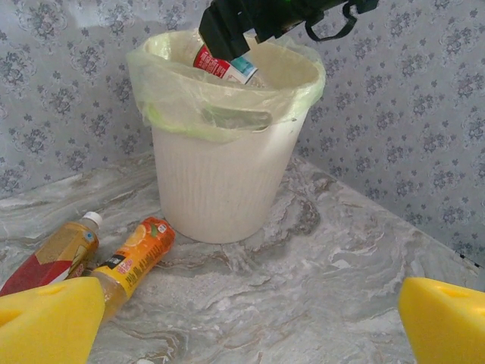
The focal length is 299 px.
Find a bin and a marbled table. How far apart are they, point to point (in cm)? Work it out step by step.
Bin: at (220, 183), depth: about 43.7 cm
Marbled table: at (341, 251), depth: about 57.4 cm
Gap in the image plane: about 25.8 cm
Depth gap = 57.4 - 43.7 = 13.7 cm
Distance = sqrt(gap in the image plane^2 + depth gap^2) = sqrt(25.8^2 + 13.7^2) = 29.2 cm
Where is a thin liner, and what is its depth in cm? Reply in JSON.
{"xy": [228, 114], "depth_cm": 35.0}
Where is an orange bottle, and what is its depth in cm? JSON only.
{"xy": [137, 254], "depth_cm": 42.9}
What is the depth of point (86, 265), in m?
0.461
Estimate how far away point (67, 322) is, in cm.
7.7
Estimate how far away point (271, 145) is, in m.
0.414
